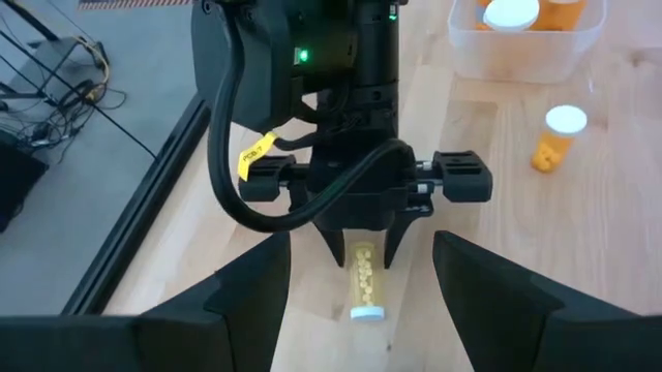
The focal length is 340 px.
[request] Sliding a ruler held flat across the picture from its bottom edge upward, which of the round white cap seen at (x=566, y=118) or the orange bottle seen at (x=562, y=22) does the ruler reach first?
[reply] the round white cap
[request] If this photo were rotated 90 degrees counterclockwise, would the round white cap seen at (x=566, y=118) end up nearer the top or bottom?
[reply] top
